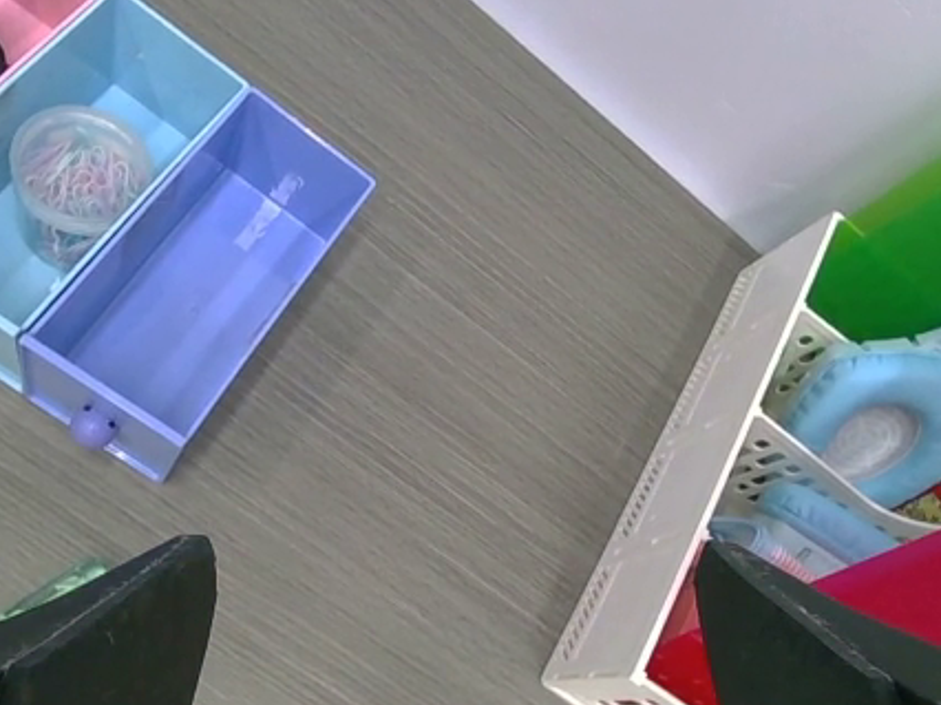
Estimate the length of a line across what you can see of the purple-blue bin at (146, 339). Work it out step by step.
True size ≈ 18.2 cm
Edges: (73, 436), (299, 122)
Size in the image = sqrt((299 - 73)^2 + (436 - 122)^2) = 387 px
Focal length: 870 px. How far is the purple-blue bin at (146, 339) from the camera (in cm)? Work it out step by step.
Distance = focal length * true size / size in the image = 870 * 18.2 / 387 = 40.9 cm
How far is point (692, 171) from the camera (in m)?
0.599
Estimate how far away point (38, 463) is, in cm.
39.5
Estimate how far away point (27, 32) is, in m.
0.443
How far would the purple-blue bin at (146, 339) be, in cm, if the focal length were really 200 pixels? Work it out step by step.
Distance = focal length * true size / size in the image = 200 * 18.2 / 387 = 9.4 cm
